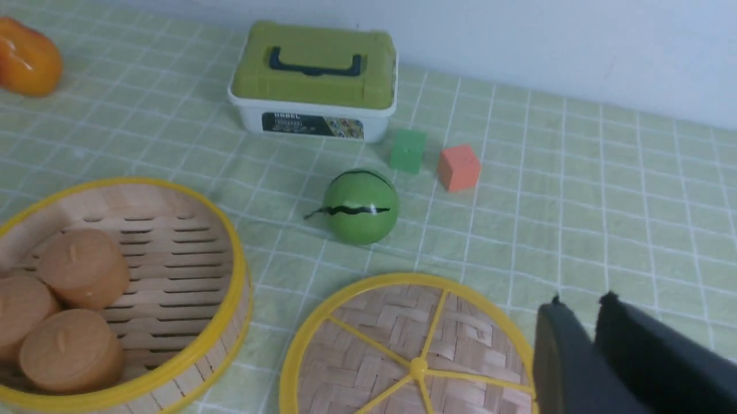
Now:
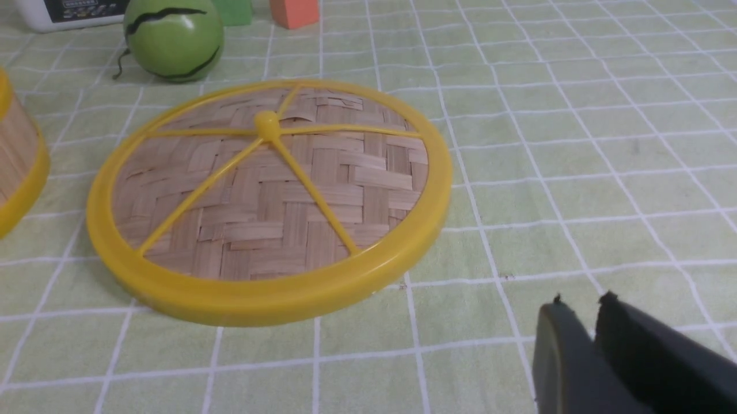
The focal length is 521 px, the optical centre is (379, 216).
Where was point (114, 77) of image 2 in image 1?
[304, 217]
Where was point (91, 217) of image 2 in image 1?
[283, 397]
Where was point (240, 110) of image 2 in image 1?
[399, 320]
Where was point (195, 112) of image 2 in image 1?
[364, 302]
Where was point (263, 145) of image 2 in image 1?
[411, 381]
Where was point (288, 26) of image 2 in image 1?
[448, 189]
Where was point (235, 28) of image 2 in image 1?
[404, 176]
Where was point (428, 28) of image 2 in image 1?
[567, 227]
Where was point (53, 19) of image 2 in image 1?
[264, 128]
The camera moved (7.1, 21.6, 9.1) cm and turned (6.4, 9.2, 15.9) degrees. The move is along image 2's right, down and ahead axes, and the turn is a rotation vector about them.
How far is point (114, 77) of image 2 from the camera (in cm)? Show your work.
In image 1: (304, 217)
Lens distortion: small
Corrected for the turn = (304, 217) rotated by (-6.4, -9.2, -15.9) degrees = (227, 309)
Shift in y = 309 - 77 = 232 px
Pixels from centre = 309 - 216 = 93 px
Depth = (focal length * move down - pixels from centre * move ahead) / shift = (521 * 21.6 - 93 * 9.1) / 232 = (11253.6 - 846.3) / 232 = 10407.3 / 232 = 44.9 cm
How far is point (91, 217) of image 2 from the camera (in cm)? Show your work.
In image 1: (283, 397)
Lens distortion: small
Corrected for the turn = (283, 397) rotated by (-6.4, -9.2, -15.9) degrees = (255, 506)
Shift in y = 506 - 217 = 289 px
Pixels from centre = 506 - 216 = 290 px
Depth = (focal length * move down - pixels from centre * move ahead) / shift = (521 * 21.6 - 290 * 9.1) / 289 = (11253.6 - 2639) / 289 = 8614.6 / 289 = 29.8 cm
